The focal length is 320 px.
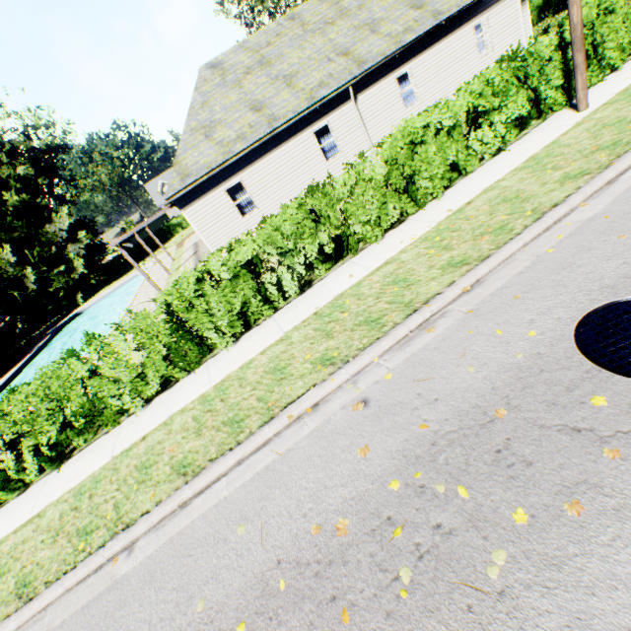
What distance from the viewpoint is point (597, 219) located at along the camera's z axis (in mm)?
4527

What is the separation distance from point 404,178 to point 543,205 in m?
3.22

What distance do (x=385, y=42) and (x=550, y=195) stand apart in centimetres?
1468

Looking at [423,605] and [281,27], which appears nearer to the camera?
[423,605]

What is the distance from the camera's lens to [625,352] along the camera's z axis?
296cm

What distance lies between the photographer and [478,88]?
24.7ft

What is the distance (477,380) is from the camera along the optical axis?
11.5 feet

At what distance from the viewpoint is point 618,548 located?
81.0 inches

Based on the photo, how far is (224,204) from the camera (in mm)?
14680

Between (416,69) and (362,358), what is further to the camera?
(416,69)

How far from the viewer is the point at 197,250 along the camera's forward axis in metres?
21.9

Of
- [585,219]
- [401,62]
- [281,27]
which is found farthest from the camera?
[281,27]

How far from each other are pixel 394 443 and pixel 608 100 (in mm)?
9288

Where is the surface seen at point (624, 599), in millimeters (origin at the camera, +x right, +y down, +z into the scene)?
(1852, 1705, 1891)

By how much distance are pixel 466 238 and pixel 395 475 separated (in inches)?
171

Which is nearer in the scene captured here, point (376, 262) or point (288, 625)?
point (288, 625)

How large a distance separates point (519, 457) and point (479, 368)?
109cm

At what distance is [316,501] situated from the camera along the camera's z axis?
3.36 metres

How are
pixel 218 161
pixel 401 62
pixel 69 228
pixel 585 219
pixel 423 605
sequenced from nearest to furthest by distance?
1. pixel 423 605
2. pixel 585 219
3. pixel 218 161
4. pixel 401 62
5. pixel 69 228

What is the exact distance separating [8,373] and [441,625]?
3025 cm

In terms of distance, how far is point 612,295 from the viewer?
3482 mm

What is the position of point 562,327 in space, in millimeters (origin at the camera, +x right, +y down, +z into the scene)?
(2728, 136, 3484)

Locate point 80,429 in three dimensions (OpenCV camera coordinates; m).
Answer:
(-5.07, 2.45, 6.80)
